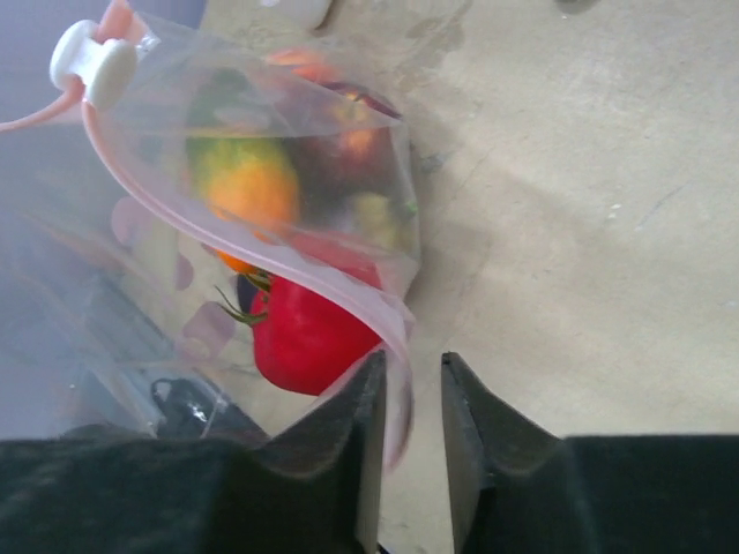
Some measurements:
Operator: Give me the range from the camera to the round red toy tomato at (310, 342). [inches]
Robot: 10 inches
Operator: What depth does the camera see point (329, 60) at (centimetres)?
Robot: 38 centimetres
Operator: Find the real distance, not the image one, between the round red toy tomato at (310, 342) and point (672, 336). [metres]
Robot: 0.18 metres
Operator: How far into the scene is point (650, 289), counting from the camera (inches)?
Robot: 10 inches
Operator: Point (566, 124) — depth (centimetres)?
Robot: 28 centimetres
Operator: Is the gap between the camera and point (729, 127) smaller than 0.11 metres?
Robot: No
